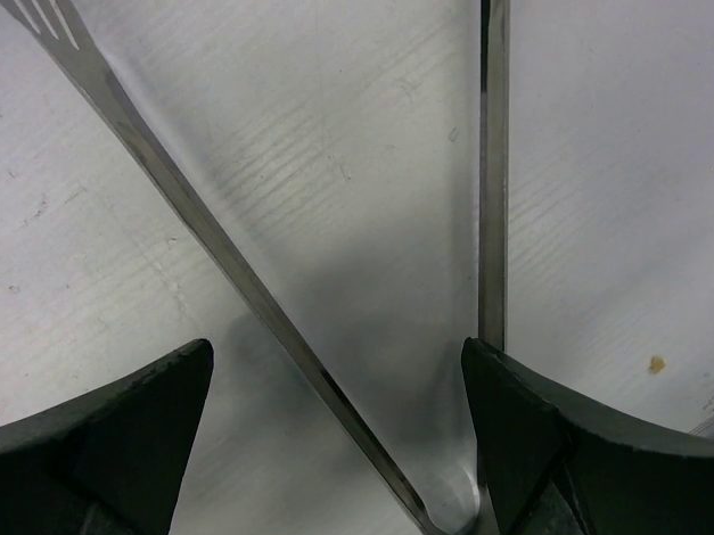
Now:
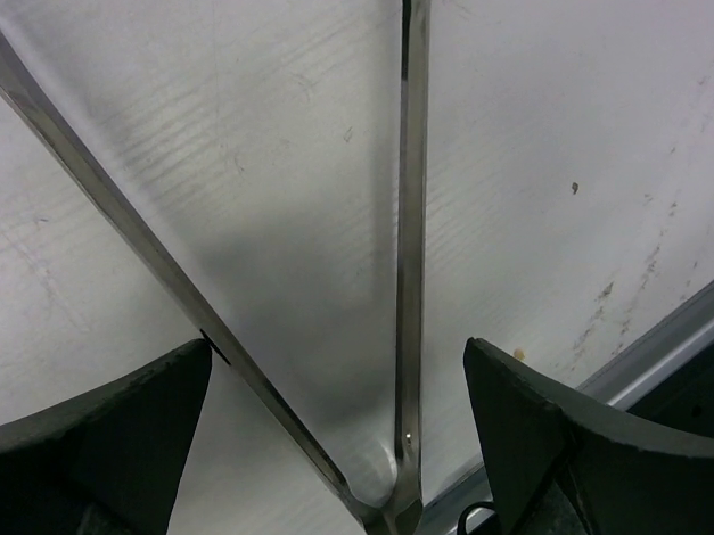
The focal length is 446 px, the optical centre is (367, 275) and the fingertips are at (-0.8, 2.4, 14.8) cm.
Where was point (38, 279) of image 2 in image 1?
[170, 293]
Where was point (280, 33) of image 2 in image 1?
[381, 39]
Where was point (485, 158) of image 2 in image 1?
[606, 145]
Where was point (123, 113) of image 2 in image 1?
[238, 134]
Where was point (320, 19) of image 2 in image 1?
[420, 20]
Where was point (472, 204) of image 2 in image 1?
[592, 196]
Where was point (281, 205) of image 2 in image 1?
[387, 211]
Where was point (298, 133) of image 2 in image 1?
[403, 137]
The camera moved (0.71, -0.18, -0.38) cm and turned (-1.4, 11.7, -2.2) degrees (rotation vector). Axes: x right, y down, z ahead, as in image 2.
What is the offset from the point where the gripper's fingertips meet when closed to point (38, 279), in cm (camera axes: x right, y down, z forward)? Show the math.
Match in image 1: (170, 293)
Lens distortion: small, but the shift is too small to rely on once the turn is undone
Depth by eye ≈ 14.4 cm
Right of the camera ≈ -10.8 cm
Down from the camera ≈ 0.1 cm
Offset = (right, down, depth) - fingertips = (-10.8, 0.1, 14.4) - (-0.8, 2.4, 14.8) = (-10.0, -2.3, -0.4) cm
Between the fingers? no
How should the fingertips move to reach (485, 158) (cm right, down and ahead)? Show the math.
Match in image 1: (606, 145)
Lens distortion: small, but the shift is too small to rely on once the turn is undone
Depth by eye ≈ 17.6 cm
Right of the camera = (x - centre x) * depth / focal length = (485 - 367) * 17.6 / 446 = 4.7 cm
Down from the camera = (y - centre y) * depth / focal length = (158 - 275) * 17.6 / 446 = -4.6 cm
Offset = (right, down, depth) - fingertips = (4.7, -4.6, 17.6) - (-0.8, 2.4, 14.8) = (5.5, -7.0, 2.8) cm
Between the fingers? no
